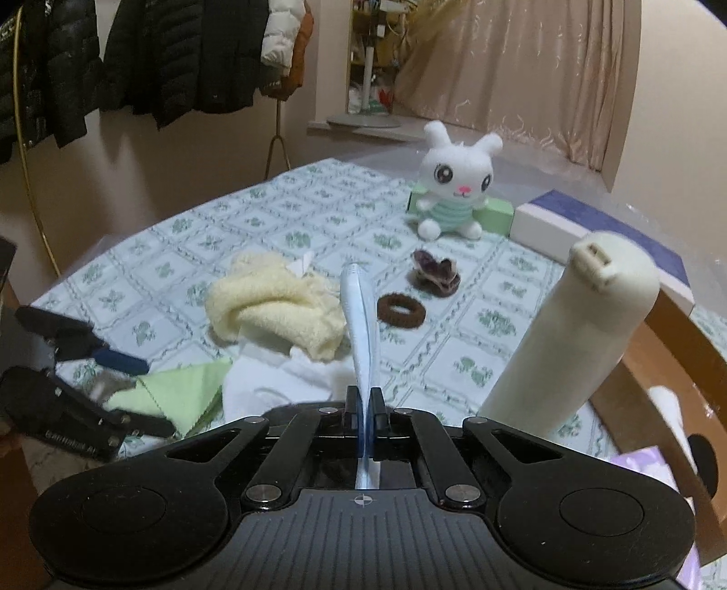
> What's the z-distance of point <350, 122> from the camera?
1.469 meters.
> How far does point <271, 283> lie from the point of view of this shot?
0.306 meters.
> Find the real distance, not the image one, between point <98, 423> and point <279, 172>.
1.694 meters.
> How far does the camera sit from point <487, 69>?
1.516 meters.
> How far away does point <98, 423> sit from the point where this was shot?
0.154 meters.
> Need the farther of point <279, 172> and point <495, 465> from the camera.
Point <279, 172>.
